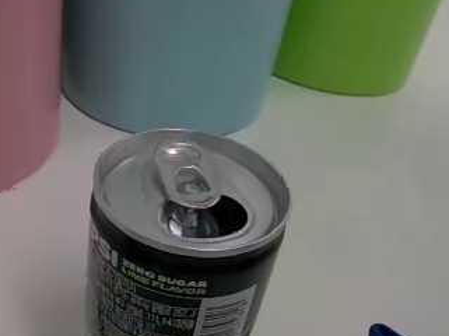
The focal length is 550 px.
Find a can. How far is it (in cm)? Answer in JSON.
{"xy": [178, 301], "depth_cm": 13.5}
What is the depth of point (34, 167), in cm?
31.2
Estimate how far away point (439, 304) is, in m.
0.264
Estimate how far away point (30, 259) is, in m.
0.262
